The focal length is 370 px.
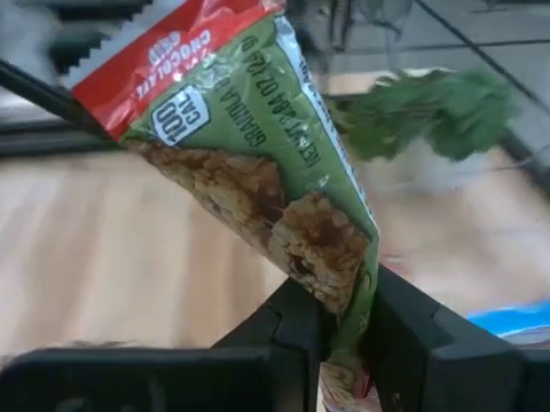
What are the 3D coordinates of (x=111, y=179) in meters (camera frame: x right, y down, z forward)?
(-0.207, -0.034, 0.488)

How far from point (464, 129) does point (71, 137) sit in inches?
19.70

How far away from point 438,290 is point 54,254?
387 millimetres

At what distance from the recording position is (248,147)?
0.224 feet

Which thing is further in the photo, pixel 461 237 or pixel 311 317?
pixel 461 237

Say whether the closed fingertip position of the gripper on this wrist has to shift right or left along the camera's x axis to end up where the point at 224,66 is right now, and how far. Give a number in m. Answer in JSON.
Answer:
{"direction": "left", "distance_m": 0.027}

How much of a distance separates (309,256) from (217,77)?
0.038 m

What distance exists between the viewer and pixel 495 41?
111.54 inches

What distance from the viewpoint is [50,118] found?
55.8 centimetres

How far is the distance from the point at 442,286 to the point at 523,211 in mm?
154

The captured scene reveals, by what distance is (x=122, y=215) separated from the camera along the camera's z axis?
0.436m

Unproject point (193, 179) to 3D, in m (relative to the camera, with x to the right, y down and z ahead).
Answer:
(-0.015, -0.005, 0.072)

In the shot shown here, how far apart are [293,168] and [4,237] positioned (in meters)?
0.466

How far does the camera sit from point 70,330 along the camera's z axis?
33.4 centimetres

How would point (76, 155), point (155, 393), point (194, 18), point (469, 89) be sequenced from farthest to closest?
point (76, 155) → point (469, 89) → point (194, 18) → point (155, 393)

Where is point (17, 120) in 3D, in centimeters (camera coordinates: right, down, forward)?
(-36.4, -12.1, 55.2)

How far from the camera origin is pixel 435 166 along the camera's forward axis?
14.83 inches

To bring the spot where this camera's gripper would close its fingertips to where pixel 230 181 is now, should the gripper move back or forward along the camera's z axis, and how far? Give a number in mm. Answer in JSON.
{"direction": "back", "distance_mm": 37}

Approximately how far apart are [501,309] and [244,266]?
0.757 ft

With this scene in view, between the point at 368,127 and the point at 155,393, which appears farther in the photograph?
the point at 368,127

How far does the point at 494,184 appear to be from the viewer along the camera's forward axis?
1.413 ft

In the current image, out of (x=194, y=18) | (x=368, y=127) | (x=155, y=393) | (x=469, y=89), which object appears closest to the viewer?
(x=155, y=393)

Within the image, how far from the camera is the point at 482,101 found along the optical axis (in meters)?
0.319

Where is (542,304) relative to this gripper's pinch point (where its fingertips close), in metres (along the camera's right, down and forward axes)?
(0.204, 0.064, 0.183)

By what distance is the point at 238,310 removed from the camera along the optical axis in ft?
1.095

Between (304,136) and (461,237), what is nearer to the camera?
(304,136)

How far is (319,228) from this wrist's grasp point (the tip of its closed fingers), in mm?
39
